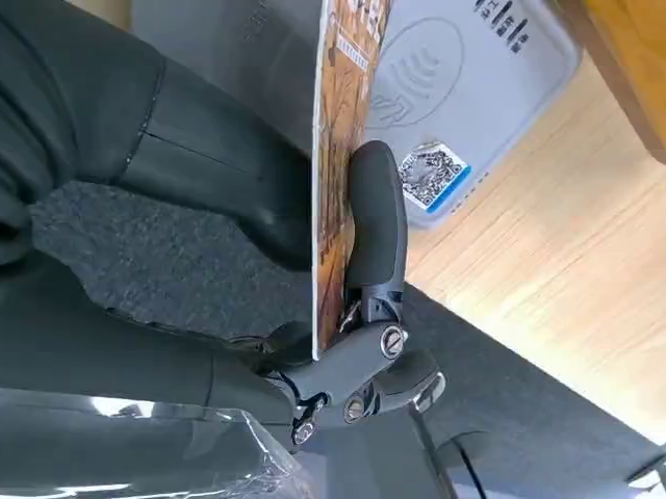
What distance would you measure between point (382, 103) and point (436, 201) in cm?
4.4

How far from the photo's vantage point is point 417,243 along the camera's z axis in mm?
221

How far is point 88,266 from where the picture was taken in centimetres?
103.0

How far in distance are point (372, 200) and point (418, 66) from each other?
43 millimetres

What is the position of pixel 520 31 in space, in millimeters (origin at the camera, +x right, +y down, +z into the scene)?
(59, -68, 138)

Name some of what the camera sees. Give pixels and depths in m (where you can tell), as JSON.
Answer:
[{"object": "orange patterned card", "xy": [334, 157]}, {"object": "sensor", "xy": [469, 83], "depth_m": 0.144}]

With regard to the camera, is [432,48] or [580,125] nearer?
[432,48]

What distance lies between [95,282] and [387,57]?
1096 mm

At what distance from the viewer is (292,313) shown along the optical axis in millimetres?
1298

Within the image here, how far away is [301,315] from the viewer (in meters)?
1.313

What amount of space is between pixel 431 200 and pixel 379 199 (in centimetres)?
3.2

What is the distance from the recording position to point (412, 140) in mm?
150

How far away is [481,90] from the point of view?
0.146m

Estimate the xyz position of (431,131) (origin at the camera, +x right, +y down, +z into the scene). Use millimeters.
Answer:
(33, -40, 150)

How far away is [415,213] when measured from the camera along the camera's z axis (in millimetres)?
167

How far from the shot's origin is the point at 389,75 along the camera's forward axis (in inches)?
5.40
